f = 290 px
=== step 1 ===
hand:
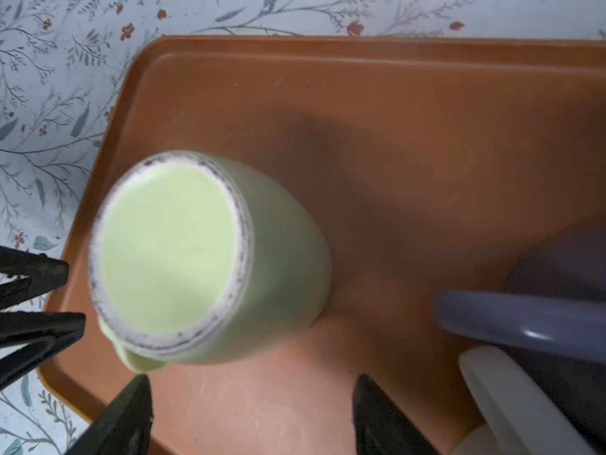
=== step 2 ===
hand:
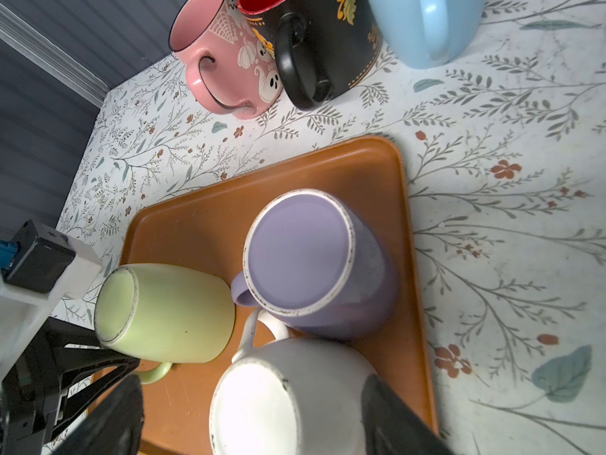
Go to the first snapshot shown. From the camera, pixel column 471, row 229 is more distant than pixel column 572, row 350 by 72 mm.
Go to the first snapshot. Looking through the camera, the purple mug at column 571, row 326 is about 94 mm away.
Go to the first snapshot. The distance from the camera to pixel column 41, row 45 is 272 mm.
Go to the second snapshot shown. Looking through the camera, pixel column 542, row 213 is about 210 mm away.
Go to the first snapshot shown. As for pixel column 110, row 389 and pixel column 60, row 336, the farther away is pixel column 110, row 389.
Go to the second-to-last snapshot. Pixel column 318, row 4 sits 213 mm from the camera.
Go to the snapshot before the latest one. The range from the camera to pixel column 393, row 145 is 180 mm.
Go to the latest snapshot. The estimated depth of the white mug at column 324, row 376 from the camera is 154 mm.
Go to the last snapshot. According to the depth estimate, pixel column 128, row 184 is 469 mm from the camera.
